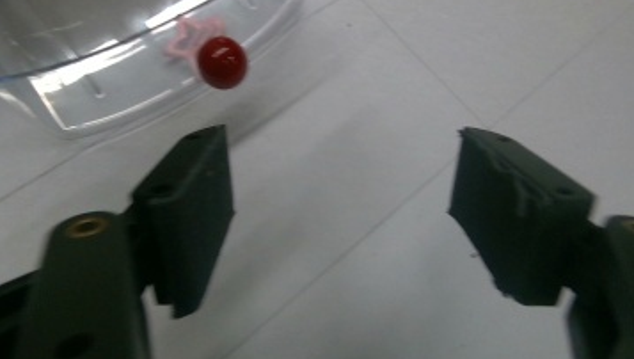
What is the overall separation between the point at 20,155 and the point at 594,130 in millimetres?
242

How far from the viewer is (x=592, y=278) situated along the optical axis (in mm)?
70

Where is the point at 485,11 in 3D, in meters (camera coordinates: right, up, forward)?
(0.084, 0.084, 0.194)

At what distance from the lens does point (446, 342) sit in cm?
13.9

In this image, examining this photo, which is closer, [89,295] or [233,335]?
[89,295]

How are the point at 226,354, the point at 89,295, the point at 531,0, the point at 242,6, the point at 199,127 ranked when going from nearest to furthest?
1. the point at 89,295
2. the point at 226,354
3. the point at 199,127
4. the point at 242,6
5. the point at 531,0

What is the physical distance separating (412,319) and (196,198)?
0.097m

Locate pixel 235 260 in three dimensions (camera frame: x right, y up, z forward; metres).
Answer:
(-0.030, -0.030, 0.140)

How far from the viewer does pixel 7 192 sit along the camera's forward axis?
0.454 ft

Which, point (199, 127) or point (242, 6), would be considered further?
point (242, 6)

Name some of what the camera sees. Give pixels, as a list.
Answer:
- clear drawer (102, 75)

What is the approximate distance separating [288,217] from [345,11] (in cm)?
10.3

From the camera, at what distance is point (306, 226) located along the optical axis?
14.7cm

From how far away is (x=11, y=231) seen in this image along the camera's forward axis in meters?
0.134

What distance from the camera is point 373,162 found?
160mm

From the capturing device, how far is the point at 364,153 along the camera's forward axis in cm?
16.1

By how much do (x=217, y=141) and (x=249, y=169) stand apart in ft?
0.169

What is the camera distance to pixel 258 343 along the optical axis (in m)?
0.132
